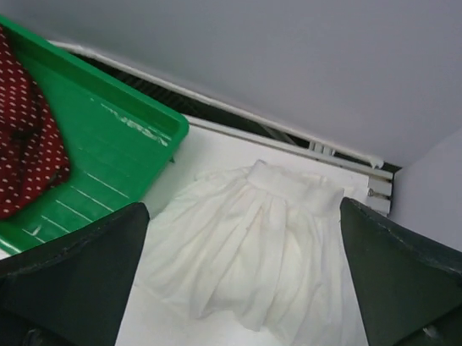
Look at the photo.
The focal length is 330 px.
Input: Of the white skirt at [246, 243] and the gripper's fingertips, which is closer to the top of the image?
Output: the gripper's fingertips
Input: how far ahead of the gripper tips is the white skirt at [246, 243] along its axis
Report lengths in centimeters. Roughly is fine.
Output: around 11 centimeters
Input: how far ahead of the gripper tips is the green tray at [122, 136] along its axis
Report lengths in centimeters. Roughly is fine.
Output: around 26 centimeters
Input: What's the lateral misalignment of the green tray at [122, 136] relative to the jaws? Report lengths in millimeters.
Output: 193 millimeters left
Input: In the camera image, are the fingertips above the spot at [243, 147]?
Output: no
